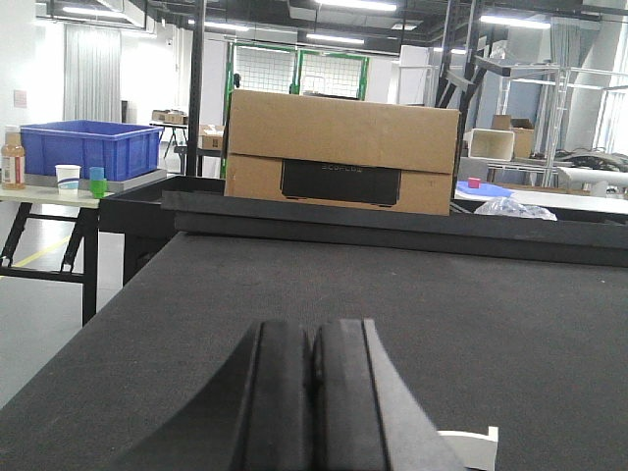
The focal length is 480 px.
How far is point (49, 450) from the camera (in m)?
0.345
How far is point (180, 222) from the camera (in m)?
0.943
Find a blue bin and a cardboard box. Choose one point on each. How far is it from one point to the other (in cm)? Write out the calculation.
Blue bin: at (90, 150), depth ≈ 143.7 cm
Cardboard box: at (340, 151), depth ≈ 95.2 cm
Gap in the image plane ≈ 70.2 cm
Depth gap = 143.7 - 95.2 = 48.5 cm
Distance = √(gap in the image plane² + depth gap²) = √(70.2² + 48.5²) = 85.3 cm
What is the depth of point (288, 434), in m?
0.076
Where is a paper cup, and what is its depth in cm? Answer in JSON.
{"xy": [68, 180], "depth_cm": 137.3}
